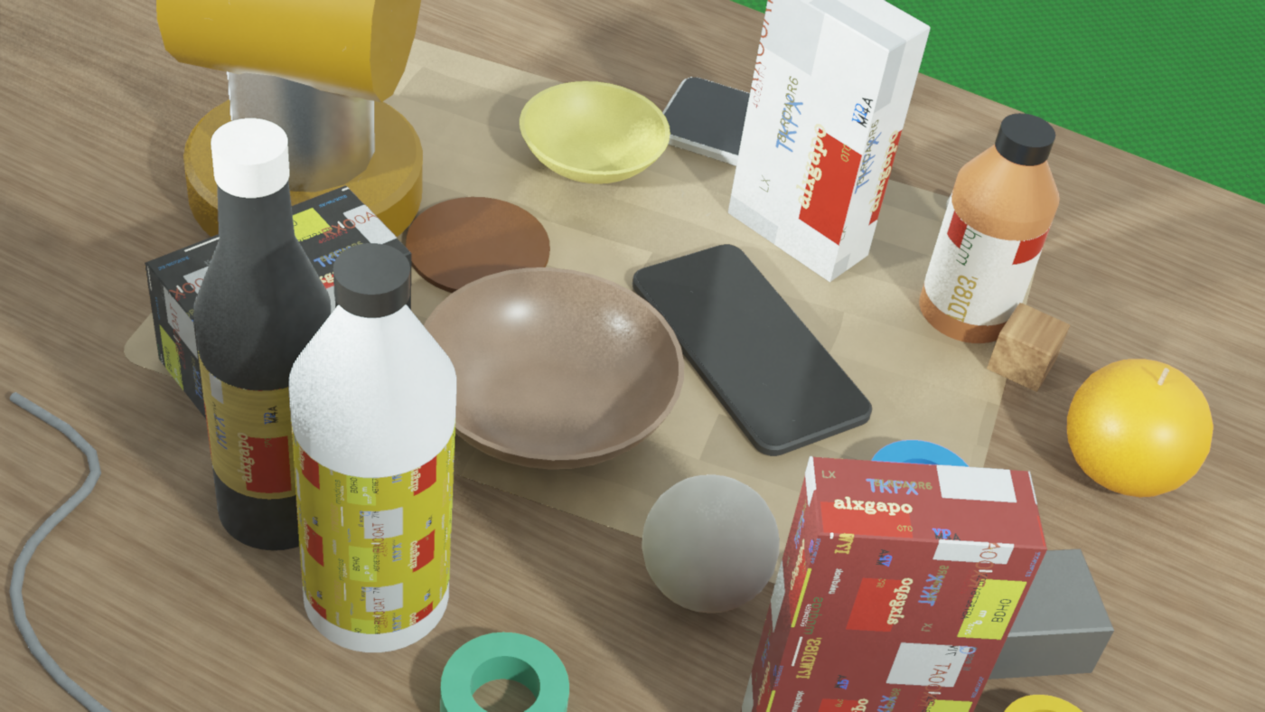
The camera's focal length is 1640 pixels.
Query: What distance is the phone at (753, 350) from the camera at?
Result: In this image, the depth of the phone at (753, 350) is roughly 92.8 cm.
Query: camera to the ball at (710, 543) distance pls
Result: The ball at (710, 543) lies at roughly 76.1 cm from the camera.
Query: Judging from the image, how far is the ball at (710, 543) from the box at (825, 126)?
Result: The straight-line distance between the ball at (710, 543) and the box at (825, 126) is 28.3 cm.
